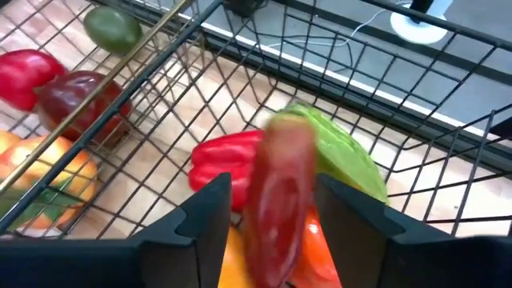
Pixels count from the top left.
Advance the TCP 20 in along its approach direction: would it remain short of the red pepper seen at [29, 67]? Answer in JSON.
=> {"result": false}
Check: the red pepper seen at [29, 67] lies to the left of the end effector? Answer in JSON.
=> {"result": true}
